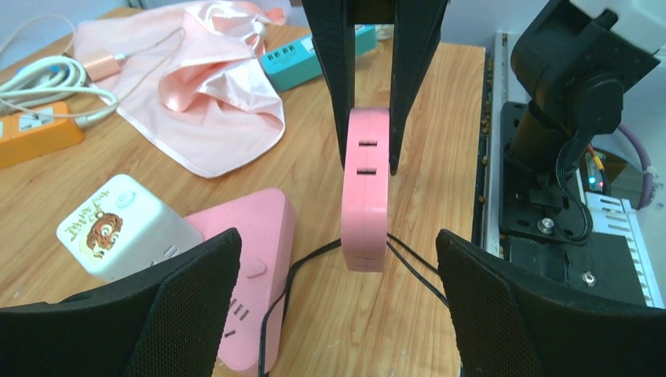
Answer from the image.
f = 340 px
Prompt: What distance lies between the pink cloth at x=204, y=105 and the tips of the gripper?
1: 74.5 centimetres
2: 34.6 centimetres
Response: 2

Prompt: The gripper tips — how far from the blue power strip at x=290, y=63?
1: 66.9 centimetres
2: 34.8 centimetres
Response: 2

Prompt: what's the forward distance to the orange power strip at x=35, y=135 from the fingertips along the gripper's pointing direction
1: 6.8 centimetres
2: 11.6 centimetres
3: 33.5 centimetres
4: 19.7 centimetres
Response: 4

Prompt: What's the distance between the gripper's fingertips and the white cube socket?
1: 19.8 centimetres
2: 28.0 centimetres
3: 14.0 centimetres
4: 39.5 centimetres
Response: 3

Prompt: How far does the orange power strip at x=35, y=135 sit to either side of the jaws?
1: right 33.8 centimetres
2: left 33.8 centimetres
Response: 2

